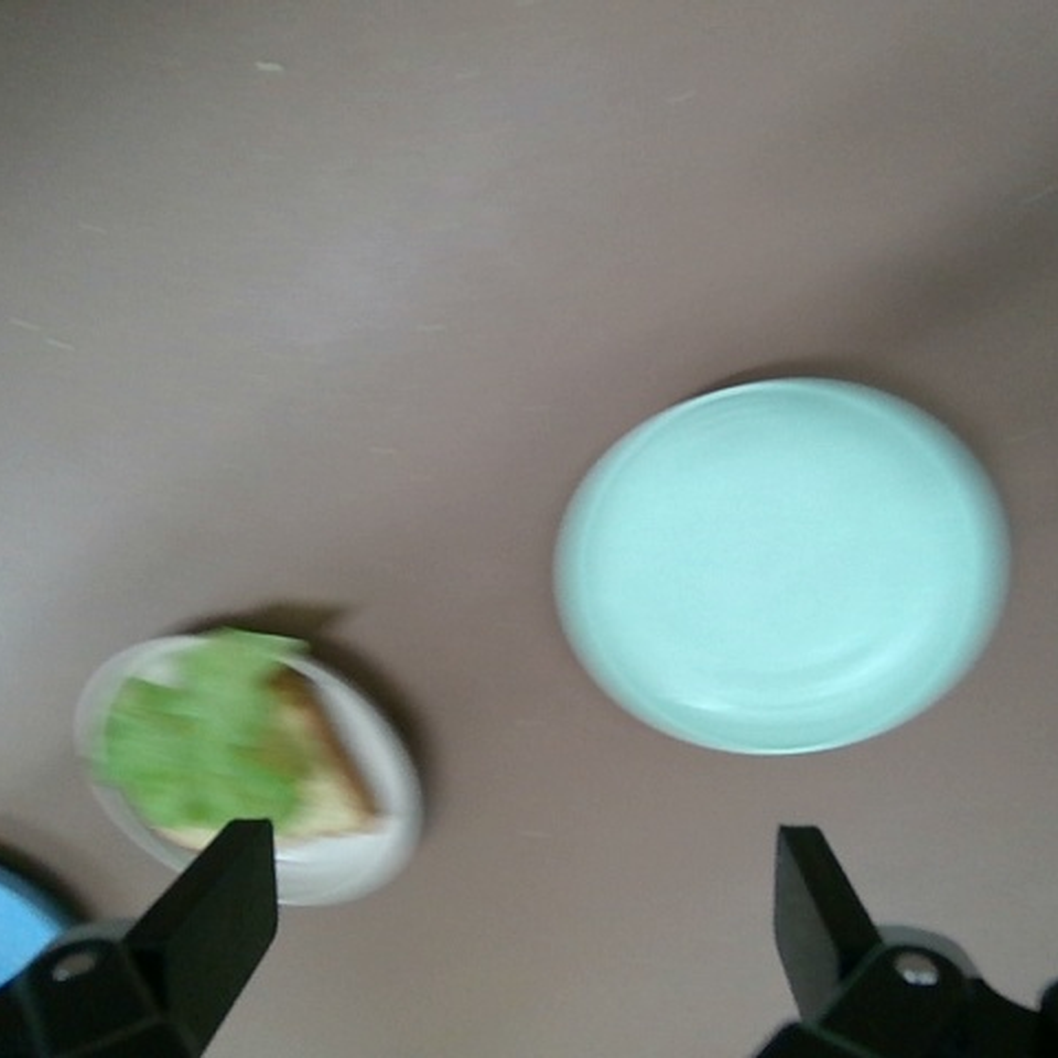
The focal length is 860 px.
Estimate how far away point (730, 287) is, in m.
0.374
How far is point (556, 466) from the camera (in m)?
0.420
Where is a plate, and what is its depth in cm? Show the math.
Pixel: (785, 552)
Edge pixels: (556, 566), (1006, 566)
Span in pixels = 1006 - 556 = 450 px
True span ≈ 21.9 cm
Distance = focal length × true span / span in pixels = 860 × 21.9 / 450 = 41.9 cm
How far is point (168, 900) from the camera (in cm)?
12.0
